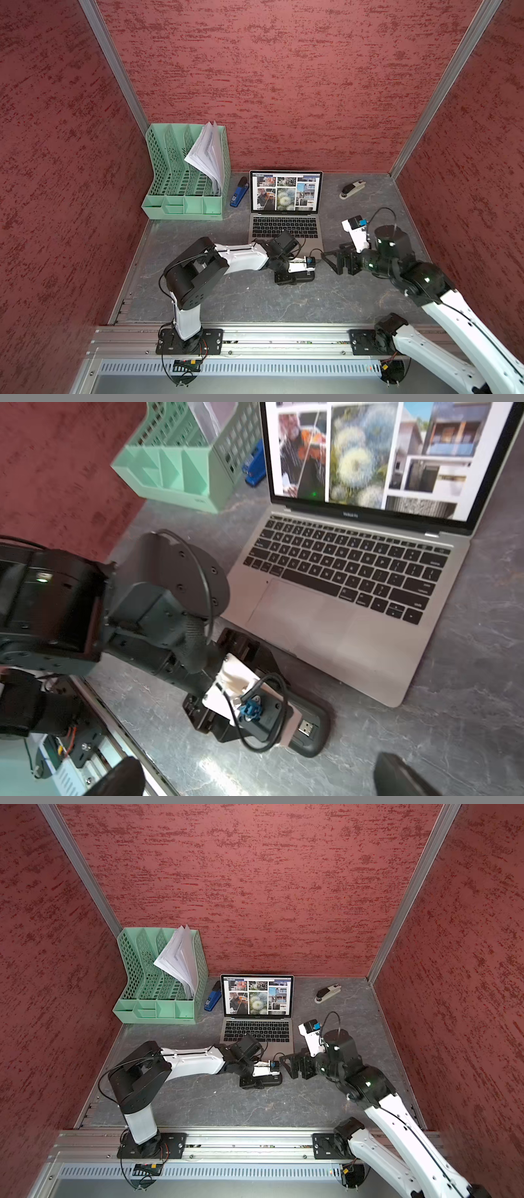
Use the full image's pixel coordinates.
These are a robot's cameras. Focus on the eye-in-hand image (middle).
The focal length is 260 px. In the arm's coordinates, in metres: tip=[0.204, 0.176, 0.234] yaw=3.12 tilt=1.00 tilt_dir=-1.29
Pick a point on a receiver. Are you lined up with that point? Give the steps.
Receiver: pixel (307, 729)
Where the gripper would land, going straight down: (341, 766)
Error right in the image ≈ -0.030 m
Error up in the image ≈ 0.035 m
Image right, in the arm's axes = (cos(yaw), sin(yaw)) = (cos(3.12), sin(3.12)) = (-1.000, 0.022)
Image up, in the arm's axes = (-sin(yaw), cos(yaw)) = (-0.022, -1.000)
Move = error right × image right + error up × image up = -0.030 × (-1.000, 0.022) + 0.035 × (-0.022, -1.000) = (0.029, -0.036) m
Goal = tip + move = (0.204, 0.176) + (0.029, -0.036) = (0.233, 0.140) m
Distance to move = √(0.029² + (-0.036)²) = 0.046 m
Lined up (within 0.02 m)? 0.046 ≥ 0.02, so no
